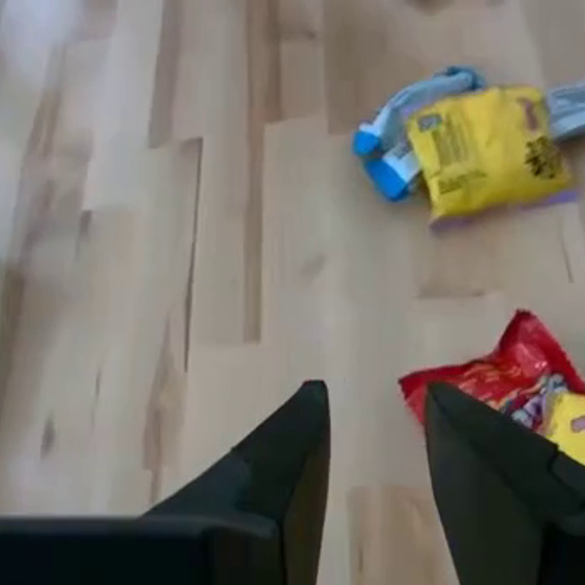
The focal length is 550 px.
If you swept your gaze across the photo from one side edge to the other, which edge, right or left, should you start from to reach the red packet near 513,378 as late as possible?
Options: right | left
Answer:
left
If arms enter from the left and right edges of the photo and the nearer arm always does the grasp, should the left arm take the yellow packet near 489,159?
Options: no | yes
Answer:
no
